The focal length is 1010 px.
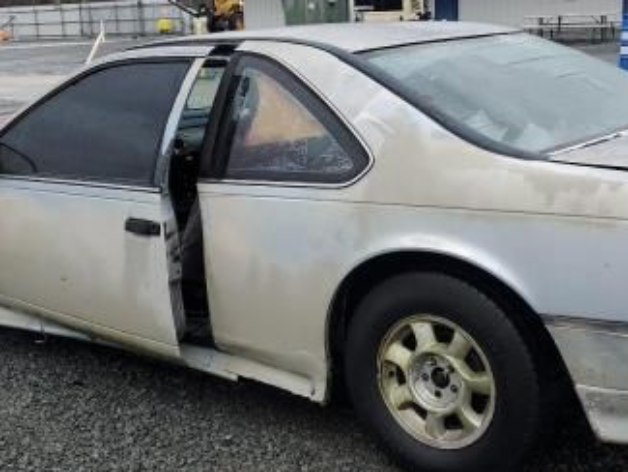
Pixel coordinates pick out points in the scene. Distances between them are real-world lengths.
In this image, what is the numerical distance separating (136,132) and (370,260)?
4.34 ft

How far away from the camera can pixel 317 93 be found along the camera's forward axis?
3642mm

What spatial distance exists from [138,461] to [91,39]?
50981 mm

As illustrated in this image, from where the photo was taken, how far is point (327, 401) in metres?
3.74

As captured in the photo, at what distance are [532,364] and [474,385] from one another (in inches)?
9.7

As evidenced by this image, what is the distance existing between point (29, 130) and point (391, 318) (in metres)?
2.14

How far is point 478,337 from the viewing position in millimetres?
3187

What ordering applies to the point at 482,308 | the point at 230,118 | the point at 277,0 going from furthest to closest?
1. the point at 277,0
2. the point at 230,118
3. the point at 482,308

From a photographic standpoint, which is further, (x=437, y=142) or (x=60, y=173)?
(x=60, y=173)

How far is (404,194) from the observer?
3.31m

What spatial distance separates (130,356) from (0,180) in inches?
40.2

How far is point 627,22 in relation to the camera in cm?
1534

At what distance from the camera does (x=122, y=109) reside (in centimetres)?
433

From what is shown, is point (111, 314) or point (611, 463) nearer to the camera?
point (611, 463)

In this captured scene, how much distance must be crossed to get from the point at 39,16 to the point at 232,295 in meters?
62.1

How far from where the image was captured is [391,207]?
334 cm

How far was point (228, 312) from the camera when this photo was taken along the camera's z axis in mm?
3886

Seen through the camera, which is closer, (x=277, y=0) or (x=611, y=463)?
(x=611, y=463)

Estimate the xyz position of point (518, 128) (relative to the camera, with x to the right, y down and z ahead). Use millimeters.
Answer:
(719, -376, 3504)

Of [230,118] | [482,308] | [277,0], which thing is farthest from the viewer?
[277,0]

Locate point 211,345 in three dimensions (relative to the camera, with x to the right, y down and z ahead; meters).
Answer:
(-0.41, 0.44, 4.06)

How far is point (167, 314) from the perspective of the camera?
3993 mm

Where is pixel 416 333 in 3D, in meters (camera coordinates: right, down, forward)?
(0.35, 0.33, 3.38)
